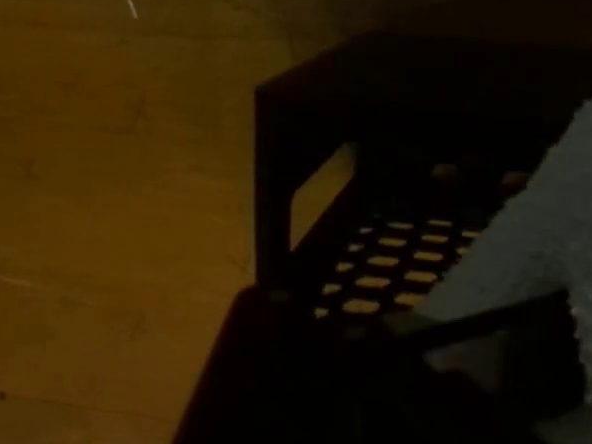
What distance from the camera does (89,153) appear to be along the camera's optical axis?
1.190 ft

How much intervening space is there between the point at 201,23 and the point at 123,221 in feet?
0.346

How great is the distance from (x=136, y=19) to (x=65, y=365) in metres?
0.189

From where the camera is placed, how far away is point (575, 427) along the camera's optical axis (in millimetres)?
90

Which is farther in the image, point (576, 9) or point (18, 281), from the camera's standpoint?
point (18, 281)

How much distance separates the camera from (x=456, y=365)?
4.39 inches

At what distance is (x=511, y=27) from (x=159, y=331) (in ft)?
0.749

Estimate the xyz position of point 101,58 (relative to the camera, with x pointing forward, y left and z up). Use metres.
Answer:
(0.343, 0.084, 0.073)

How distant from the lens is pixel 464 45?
0.276 meters

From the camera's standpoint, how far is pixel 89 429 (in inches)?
16.82

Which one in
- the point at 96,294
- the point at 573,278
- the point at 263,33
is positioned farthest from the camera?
the point at 96,294

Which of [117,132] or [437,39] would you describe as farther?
[117,132]

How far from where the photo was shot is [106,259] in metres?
0.382

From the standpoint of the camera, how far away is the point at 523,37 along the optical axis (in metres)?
0.280

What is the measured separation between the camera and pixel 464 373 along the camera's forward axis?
109mm

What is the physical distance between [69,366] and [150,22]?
0.621ft

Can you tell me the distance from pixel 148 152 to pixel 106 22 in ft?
0.196

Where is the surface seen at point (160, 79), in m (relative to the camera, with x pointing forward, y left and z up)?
(0.337, 0.058, 0.063)

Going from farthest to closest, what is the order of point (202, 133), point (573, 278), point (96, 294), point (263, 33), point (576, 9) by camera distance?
point (96, 294)
point (202, 133)
point (263, 33)
point (576, 9)
point (573, 278)

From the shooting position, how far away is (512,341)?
0.118m

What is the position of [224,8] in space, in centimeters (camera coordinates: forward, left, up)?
(31.6, 2.9, 9.0)

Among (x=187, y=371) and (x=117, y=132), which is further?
(x=187, y=371)

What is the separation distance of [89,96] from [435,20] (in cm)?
16.2
